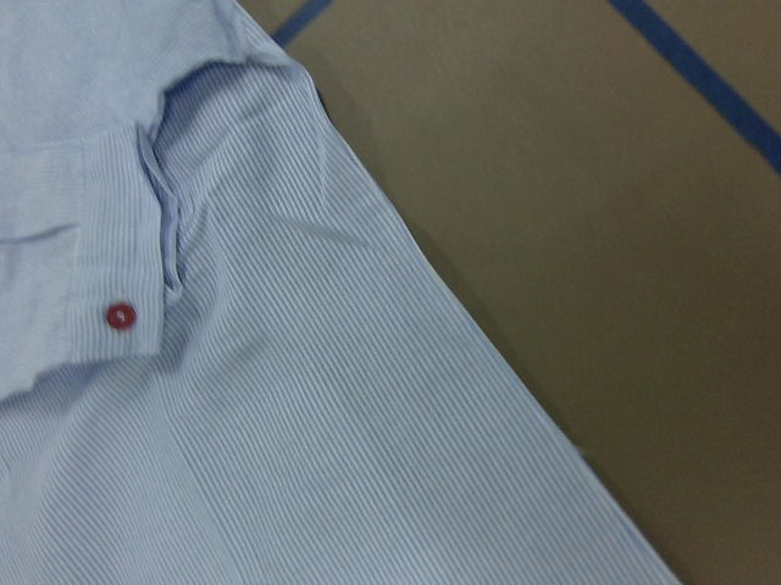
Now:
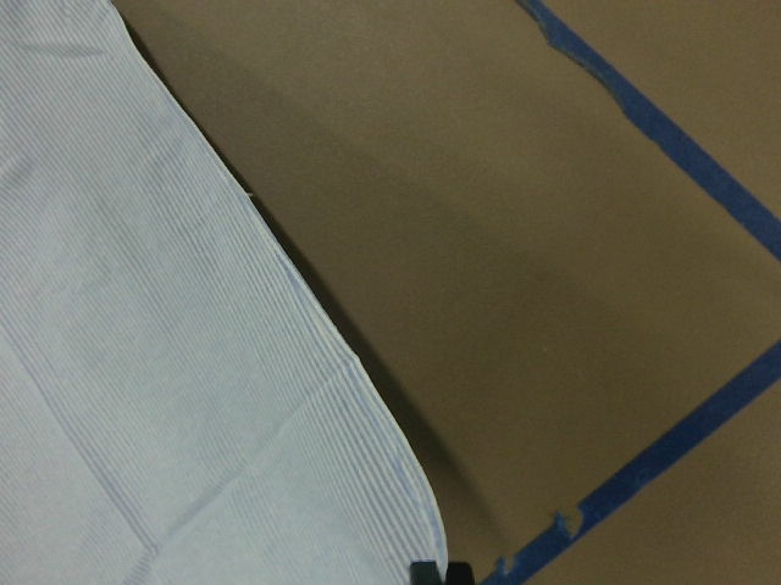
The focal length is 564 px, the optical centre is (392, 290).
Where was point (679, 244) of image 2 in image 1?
out of view
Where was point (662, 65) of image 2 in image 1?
out of view
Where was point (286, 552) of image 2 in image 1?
out of view
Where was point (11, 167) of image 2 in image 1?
[239, 335]
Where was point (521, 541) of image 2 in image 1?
out of view
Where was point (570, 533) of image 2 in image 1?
out of view
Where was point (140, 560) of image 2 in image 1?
out of view
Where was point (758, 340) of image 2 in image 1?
out of view
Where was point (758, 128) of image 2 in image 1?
out of view
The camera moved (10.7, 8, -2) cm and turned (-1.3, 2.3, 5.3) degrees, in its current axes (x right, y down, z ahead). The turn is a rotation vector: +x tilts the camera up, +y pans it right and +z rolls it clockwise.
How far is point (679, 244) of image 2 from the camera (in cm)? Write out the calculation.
Same point in image 1: out of view, so can't triangulate
Depth by eye ≈ 20.6 cm
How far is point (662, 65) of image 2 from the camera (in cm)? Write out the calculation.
Same point in image 1: out of view, so can't triangulate
Depth by eye ≈ 20.8 cm
